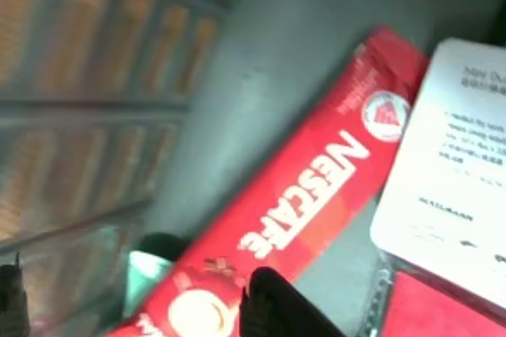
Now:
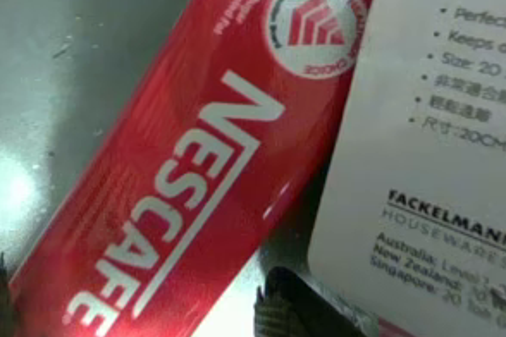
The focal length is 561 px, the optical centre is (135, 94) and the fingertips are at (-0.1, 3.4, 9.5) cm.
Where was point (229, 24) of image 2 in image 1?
[345, 108]
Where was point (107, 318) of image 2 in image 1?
[265, 248]
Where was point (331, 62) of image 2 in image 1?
[393, 133]
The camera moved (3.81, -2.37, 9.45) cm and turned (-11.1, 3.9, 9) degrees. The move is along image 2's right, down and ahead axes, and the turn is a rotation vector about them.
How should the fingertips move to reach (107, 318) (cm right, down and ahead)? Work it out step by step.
Same point in image 1: (265, 248)
Lens distortion: small
Corrected for the turn = (265, 248) rotated by (11.1, -3.9, -9) degrees = (235, 117)
Shift in y = 117 − 318 = -201 px
Pixels from centre = 117 − 94 = 23 px
Depth = (focal length × move down − pixels from centre × move ahead) ÷ shift = (561 × (-2.37) − 23 × 9.45) ÷ (-201) = (-1329.57 − 217.35) ÷ (-201) = -1546.92 ÷ (-201) = 7.7 cm
Right of the camera = (x − centre x) × depth ÷ focal length = (107 − 135) × 7.7 ÷ 561 = -0.4 cm
Down from the camera = (y − centre y) × depth ÷ focal length = (318 − 94) × 7.7 ÷ 561 = 3.1 cm
From the fingertips = (right, down, depth) − fingertips = (-0.4, 3.1, 7.7) − (-0.1, 3.4, 9.5) = (-0.3, -0.3, -1.8) cm
Is that point where the fingertips would close? maybe
